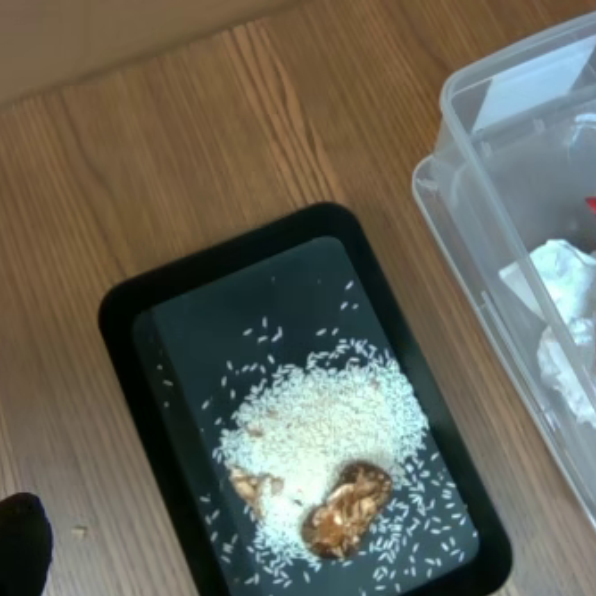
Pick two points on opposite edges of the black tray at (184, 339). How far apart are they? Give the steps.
True span ≈ 20.2 cm
Edge pixels: (163, 499), (438, 388)
Span in pixels = √((438 - 163)² + (499 - 388)²) = 297 px
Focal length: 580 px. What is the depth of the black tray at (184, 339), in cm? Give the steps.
Distance from the camera = focal length · true span / span in pixels = 580 · 20.2 / 297 = 39.4 cm
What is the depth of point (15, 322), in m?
0.414
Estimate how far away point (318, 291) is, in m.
0.421
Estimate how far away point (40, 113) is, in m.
0.448
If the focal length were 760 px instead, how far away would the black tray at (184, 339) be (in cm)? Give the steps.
Distance from the camera = focal length · true span / span in pixels = 760 · 20.2 / 297 = 51.7 cm
